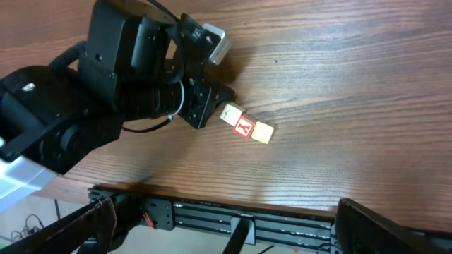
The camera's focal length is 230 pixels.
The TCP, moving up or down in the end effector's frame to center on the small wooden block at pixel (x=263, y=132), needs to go 3.8 in down.
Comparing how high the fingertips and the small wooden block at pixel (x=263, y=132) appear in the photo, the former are lower.
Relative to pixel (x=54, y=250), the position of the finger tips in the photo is higher.
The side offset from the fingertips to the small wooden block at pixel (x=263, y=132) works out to 2.5 in to the right.
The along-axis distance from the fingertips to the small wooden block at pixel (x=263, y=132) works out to 10.6 in.
